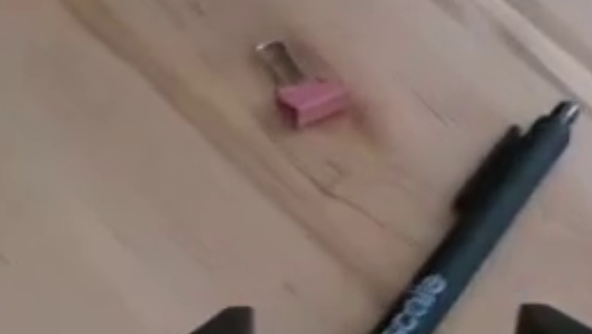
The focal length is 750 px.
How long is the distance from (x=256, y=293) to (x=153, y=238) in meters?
0.024

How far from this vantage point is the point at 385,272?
0.156 m

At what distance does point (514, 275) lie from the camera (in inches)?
6.30

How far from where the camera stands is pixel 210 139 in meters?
0.167

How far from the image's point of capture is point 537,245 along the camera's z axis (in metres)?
0.165

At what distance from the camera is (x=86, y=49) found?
175mm

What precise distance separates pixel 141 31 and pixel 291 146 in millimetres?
46

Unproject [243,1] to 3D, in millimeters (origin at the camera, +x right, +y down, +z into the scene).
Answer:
(-13, -41, 191)

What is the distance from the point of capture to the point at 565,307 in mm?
158

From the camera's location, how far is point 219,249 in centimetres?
15.3

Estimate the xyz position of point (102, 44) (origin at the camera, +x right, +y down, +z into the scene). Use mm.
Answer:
(-45, -28, 177)

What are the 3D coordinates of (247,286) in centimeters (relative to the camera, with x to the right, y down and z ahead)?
(-0.9, 2.4, 14.9)

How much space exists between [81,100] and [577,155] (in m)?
0.117

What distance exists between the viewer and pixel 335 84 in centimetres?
17.7

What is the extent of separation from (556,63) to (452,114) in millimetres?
37

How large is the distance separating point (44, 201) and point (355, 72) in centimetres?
7.9

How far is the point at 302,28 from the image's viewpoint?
0.622ft
